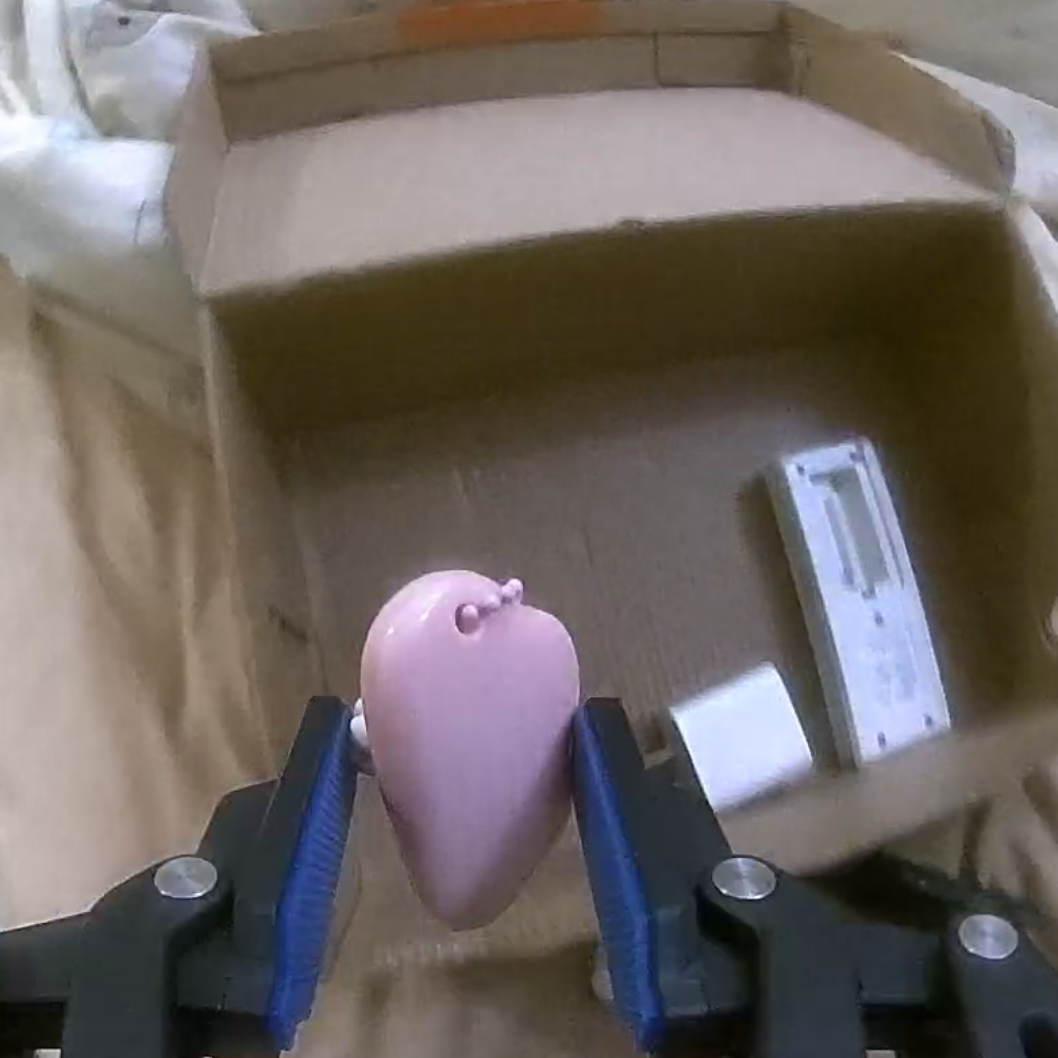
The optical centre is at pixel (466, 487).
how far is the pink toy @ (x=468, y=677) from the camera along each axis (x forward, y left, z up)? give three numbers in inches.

4.1, 0.0, -0.9

